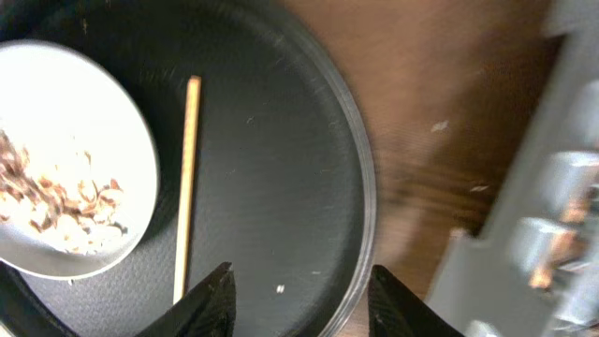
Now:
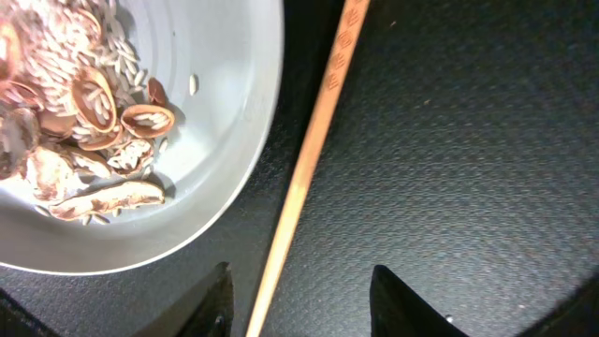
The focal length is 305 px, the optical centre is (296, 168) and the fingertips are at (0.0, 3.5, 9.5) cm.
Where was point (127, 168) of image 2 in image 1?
[103, 221]
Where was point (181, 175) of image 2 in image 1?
[127, 220]
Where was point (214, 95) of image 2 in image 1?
[138, 181]
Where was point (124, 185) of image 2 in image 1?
[103, 230]
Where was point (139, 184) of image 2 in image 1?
[111, 228]
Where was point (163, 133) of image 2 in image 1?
[118, 201]
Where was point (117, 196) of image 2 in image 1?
[100, 236]
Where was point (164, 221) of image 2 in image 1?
[120, 245]
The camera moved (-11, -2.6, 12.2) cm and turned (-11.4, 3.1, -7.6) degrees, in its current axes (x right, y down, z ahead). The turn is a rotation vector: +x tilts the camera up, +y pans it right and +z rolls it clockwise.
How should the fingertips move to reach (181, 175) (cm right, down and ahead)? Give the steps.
Same point in image 1: (127, 220)
Lens distortion: small
Without the rotation = (127, 220) rotated by (11.4, -3.1, 7.6) degrees = (104, 135)
Shift in x = 104 - 181 = -77 px
Pixels from centre = 104 - 296 = -192 px
Depth = (focal length * move right - pixels from centre * move ahead) / shift = (305 * (-11) - (-192) * 12.2) / (-77) = (-3355 - (-2342.4)) / (-77) = -1012.6 / (-77) = 13.2 cm
Right of the camera = (x - centre x) * depth / focal length = (181 - 296) * 13.2 / 305 = -5.0 cm
Down from the camera = (y - centre y) * depth / focal length = (175 - 168) * 13.2 / 305 = 0.3 cm
From the fingertips = (right, down, depth) - fingertips = (-5.0, 0.3, 13.2) - (0.0, 3.5, 9.5) = (-5.0, -3.2, 3.7) cm
Would closing now pinch that exact spot? no
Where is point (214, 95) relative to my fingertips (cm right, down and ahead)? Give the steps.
Same point in image 1: (138, 181)
Lens distortion: small
Without the rotation = (138, 181) rotated by (11.4, -3.1, 7.6) degrees = (117, 96)
Shift in x = 117 - 214 = -97 px
Pixels from centre = 117 - 296 = -179 px
Depth = (focal length * move right - pixels from centre * move ahead) / shift = (305 * (-11) - (-179) * 12.2) / (-97) = (-3355 - (-2183.8)) / (-97) = -1171.2 / (-97) = 12.1 cm
Right of the camera = (x - centre x) * depth / focal length = (214 - 296) * 12.1 / 305 = -3.3 cm
Down from the camera = (y - centre y) * depth / focal length = (95 - 168) * 12.1 / 305 = -2.9 cm
From the fingertips = (right, down, depth) - fingertips = (-3.3, -2.9, 12.1) - (0.0, 3.5, 9.5) = (-3.3, -6.4, 2.6) cm
Would closing now pinch that exact spot? no
